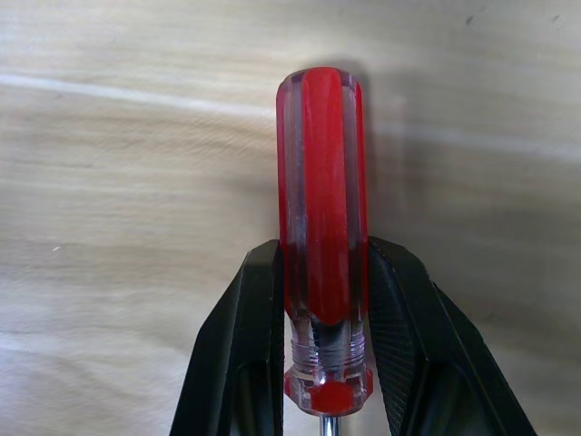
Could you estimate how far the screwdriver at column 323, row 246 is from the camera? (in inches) Approx. 3.4 inches
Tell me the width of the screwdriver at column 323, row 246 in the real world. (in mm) Approx. 22 millimeters
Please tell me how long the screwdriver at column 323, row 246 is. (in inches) Approx. 3.4 inches
